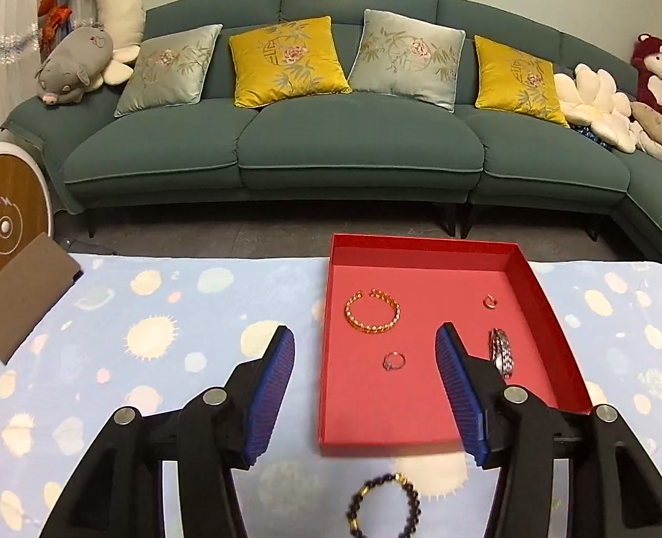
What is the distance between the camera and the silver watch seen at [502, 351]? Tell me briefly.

Close to 29.1 centimeters.

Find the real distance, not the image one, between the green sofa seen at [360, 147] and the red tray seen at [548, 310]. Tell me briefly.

Roughly 65.9 centimeters in a straight line.

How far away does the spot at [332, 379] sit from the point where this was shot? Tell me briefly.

Maybe 29.2 centimeters.

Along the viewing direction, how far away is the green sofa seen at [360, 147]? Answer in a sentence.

The camera is 81.5 centimeters from the green sofa seen at [360, 147].

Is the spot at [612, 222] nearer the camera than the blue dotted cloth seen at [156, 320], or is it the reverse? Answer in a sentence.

I'd say the blue dotted cloth seen at [156, 320].

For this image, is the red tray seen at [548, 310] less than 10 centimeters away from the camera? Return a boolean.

false

